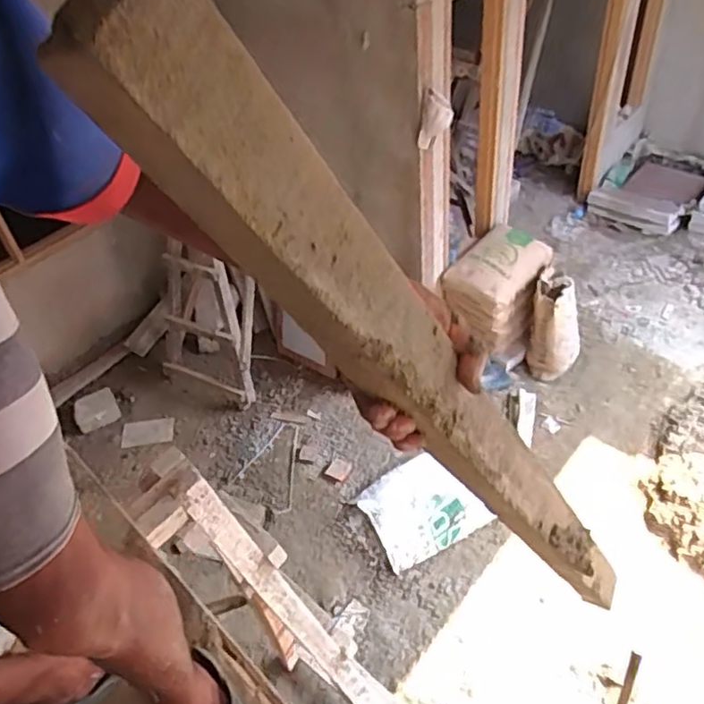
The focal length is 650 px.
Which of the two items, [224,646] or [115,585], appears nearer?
[115,585]

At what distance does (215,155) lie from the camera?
0.25 metres

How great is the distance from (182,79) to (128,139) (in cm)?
3.6

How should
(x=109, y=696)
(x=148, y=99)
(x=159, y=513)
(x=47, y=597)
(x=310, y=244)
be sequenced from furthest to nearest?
(x=159, y=513) → (x=109, y=696) → (x=47, y=597) → (x=310, y=244) → (x=148, y=99)

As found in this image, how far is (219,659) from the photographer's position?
2.968 feet

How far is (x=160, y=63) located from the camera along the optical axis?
225 millimetres

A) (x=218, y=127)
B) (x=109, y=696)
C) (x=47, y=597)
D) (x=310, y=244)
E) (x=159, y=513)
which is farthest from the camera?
(x=159, y=513)

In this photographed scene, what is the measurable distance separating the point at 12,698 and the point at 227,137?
75.3cm

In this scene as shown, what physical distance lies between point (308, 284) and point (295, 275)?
0.034 feet

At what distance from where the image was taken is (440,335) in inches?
16.85

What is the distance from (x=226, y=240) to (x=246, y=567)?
3.680 ft

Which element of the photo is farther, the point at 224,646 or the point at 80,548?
the point at 224,646

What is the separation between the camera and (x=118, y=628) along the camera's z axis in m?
0.55

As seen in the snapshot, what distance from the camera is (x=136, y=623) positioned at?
58.5 cm

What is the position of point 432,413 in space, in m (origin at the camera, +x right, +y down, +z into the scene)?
(0.052, 0.040, 0.428)

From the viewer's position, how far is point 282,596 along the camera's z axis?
138.8 centimetres

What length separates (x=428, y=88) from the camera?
2.70 m

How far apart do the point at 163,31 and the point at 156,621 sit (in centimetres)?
54.1

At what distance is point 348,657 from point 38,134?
5.125 ft

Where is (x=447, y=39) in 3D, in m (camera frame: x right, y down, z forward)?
(0.394, -1.297, 2.642)

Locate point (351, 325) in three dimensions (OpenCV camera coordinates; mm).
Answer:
(-1, -15, 346)

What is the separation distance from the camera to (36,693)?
785 millimetres

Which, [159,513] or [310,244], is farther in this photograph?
[159,513]
